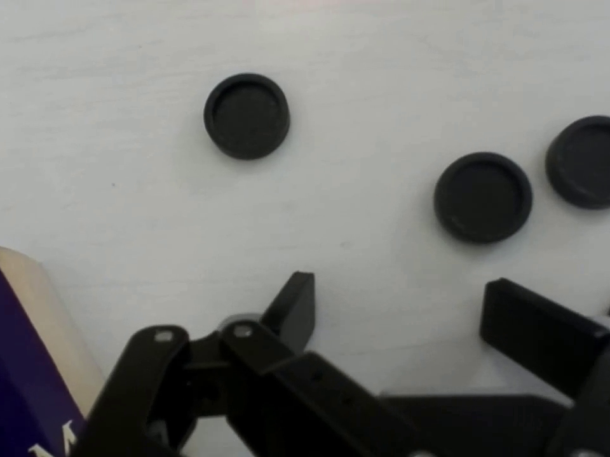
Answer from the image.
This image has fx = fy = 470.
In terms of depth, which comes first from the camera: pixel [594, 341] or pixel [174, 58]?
Pixel [594, 341]

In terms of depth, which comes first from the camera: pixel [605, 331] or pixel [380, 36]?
Pixel [605, 331]

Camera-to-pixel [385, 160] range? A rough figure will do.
About 0.17 meters

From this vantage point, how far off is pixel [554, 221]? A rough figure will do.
About 0.16 meters

